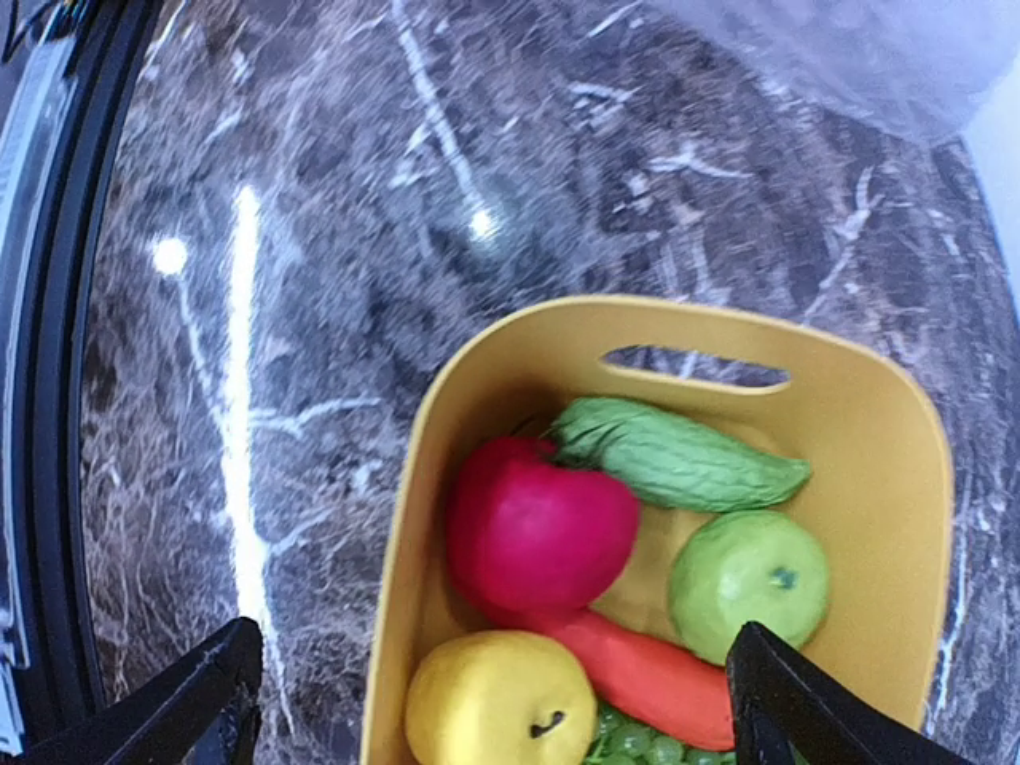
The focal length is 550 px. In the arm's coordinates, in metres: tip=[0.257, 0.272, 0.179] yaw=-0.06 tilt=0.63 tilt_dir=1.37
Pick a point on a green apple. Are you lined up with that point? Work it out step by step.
Green apple: at (749, 566)
Going straight down, the gripper lands at: (469, 574)
Offset right in the picture ≈ 0.115 m
Offset up in the picture ≈ -0.004 m
Picture right, in the arm's axes = (cos(yaw), sin(yaw)) = (cos(-0.06), sin(-0.06)) = (0.998, -0.060)
Picture up, in the arm's axes = (-sin(yaw), cos(yaw)) = (0.060, 0.998)
Move = offset right × picture right + offset up × picture up = 0.115 × (0.998, -0.060) + (-0.004) × (0.060, 0.998) = (0.115, -0.011) m
Goal = tip + move = (0.257, 0.272) + (0.115, -0.011) = (0.372, 0.261) m
Distance to move = √(0.115² + (-0.011)²) = 0.116 m
Lined up (within 0.02 m)? 0.116 ≥ 0.02, so no
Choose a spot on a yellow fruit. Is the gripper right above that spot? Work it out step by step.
Yellow fruit: at (494, 697)
Going straight down, the gripper lands at: (469, 574)
Offset right in the picture ≈ 0.009 m
Offset up in the picture ≈ -0.046 m
Picture right, in the arm's axes = (cos(yaw), sin(yaw)) = (cos(-0.06), sin(-0.06)) = (0.998, -0.060)
Picture up, in the arm's axes = (-sin(yaw), cos(yaw)) = (0.060, 0.998)
Move = offset right × picture right + offset up × picture up = 0.009 × (0.998, -0.060) + (-0.046) × (0.060, 0.998) = (0.006, -0.046) m
Goal = tip + move = (0.257, 0.272) + (0.006, -0.046) = (0.263, 0.226) m
Distance to move = √(0.006² + (-0.046)²) = 0.046 m
Lined up (within 0.02 m)? 0.046 ≥ 0.02, so no
